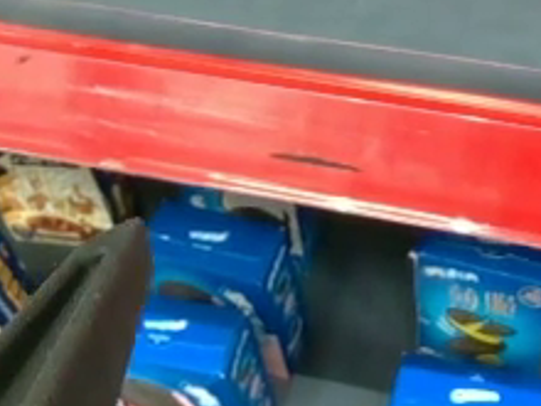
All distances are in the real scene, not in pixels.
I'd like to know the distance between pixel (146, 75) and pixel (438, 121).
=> ~0.09 m
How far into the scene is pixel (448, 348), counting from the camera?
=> Roughly 0.58 m.
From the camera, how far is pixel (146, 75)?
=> 0.25 m from the camera.
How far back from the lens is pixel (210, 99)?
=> Depth: 0.25 m.
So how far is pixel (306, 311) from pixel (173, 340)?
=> Best guess: 0.17 m.
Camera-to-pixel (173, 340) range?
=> Pixel (173, 340) sits about 0.51 m away.
